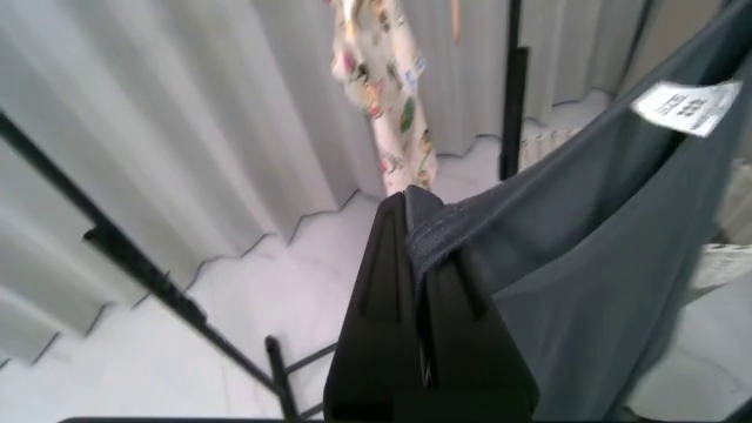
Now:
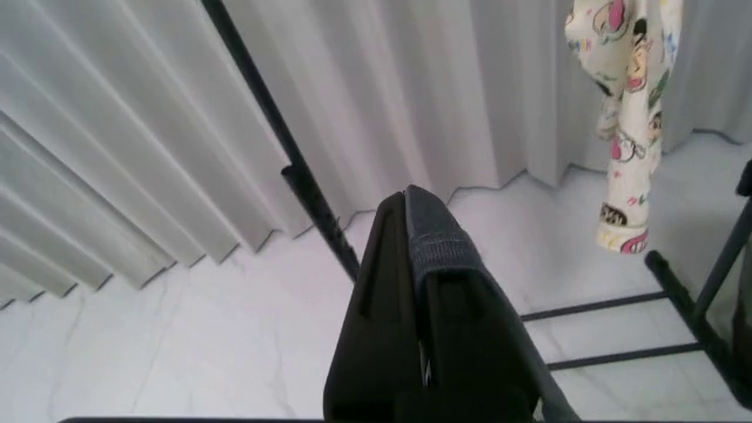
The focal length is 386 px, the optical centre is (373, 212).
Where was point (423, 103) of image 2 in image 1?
[248, 142]
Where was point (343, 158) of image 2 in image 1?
[174, 208]
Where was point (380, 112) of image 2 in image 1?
[204, 156]
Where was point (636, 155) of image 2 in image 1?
[398, 165]
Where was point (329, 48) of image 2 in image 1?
[132, 98]
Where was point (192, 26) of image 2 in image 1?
out of view
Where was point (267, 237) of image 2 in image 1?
[97, 316]
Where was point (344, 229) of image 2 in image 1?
[187, 283]
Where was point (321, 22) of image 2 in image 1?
[116, 72]
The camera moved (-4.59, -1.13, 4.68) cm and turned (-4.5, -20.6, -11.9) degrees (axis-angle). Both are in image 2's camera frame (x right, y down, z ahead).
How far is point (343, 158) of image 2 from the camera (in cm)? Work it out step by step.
In image 1: (174, 208)
Lens distortion: small
Without the rotation = (174, 208) rotated by (4.5, 20.6, 11.9) degrees = (334, 156)
Disparity in x = 334 − 343 = -9 px, too small to triangulate
Depth by eye ≈ 138.1 cm
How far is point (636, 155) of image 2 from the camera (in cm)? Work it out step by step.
In image 1: (398, 165)
Lens distortion: small
Without the rotation = (398, 165) rotated by (4.5, 20.6, 11.9) degrees = (562, 150)
Disparity in x = 562 − 636 = -74 px
Pixels from centre = 562 − 373 = 189 px
Depth = (focal length × move right − pixels from centre × move ahead) ÷ disparity = (386 × (-4.59) − 189 × 4.68) ÷ (-74) = (-1771.74 − 884.52) ÷ (-74) = -2656.26 ÷ (-74) = 35.9 cm
